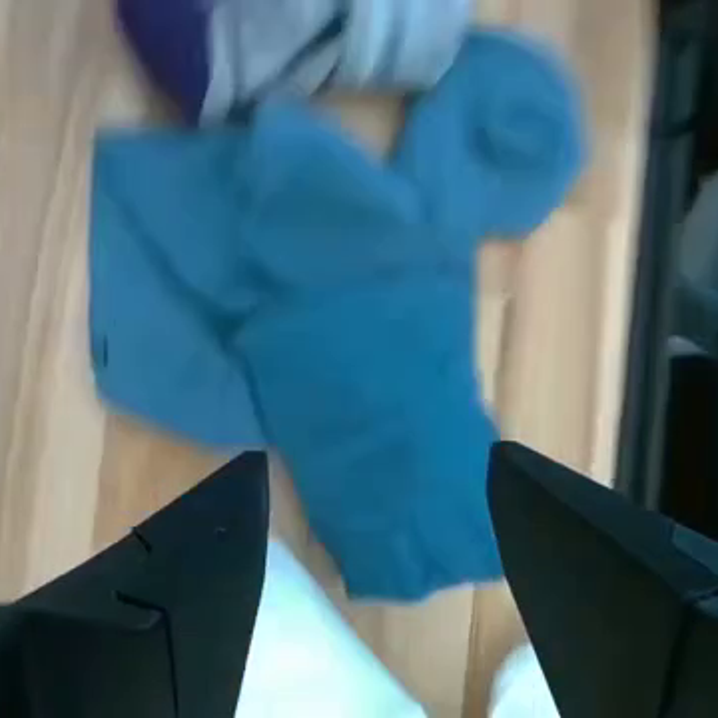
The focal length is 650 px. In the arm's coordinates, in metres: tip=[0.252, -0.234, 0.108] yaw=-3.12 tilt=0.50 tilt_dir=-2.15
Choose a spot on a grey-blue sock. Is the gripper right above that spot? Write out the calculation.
Grey-blue sock: at (350, 401)
Going straight down, the gripper lands at: (261, 445)
Gap right in the image ≈ 0.022 m
Gap up in the image ≈ 0.013 m
Image right, in the arm's axes = (cos(yaw), sin(yaw)) = (cos(-3.12), sin(-3.12)) = (-1.000, -0.022)
Image up, in the arm's axes = (-sin(yaw), cos(yaw)) = (0.022, -1.000)
Move = gap right · image right + gap up · image up = 0.022 · (-1.000, -0.022) + 0.013 · (0.022, -1.000) = (-0.022, -0.013) m
Target = tip + move = (0.252, -0.234) + (-0.022, -0.013) = (0.230, -0.247) m
Distance to move = √((-0.022)² + (-0.013)²) = 0.026 m
Lined up (within 0.02 m)? 0.026 ≥ 0.02, so no
